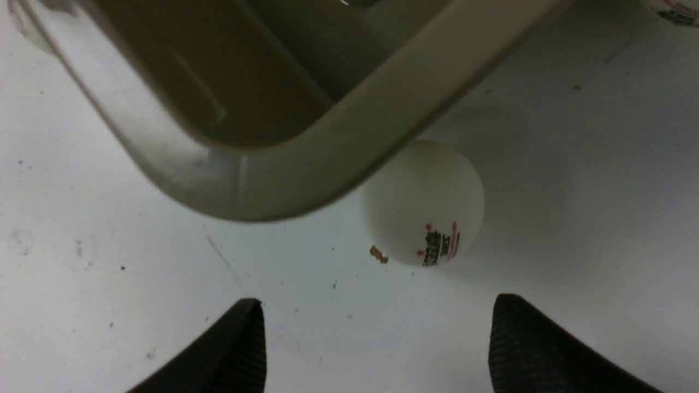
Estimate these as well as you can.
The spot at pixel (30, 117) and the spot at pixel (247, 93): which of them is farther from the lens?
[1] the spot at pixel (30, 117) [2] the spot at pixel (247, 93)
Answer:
1
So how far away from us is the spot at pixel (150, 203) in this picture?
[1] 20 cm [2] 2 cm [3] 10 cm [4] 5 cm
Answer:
1
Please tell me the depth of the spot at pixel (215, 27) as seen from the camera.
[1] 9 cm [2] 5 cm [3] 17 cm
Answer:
3
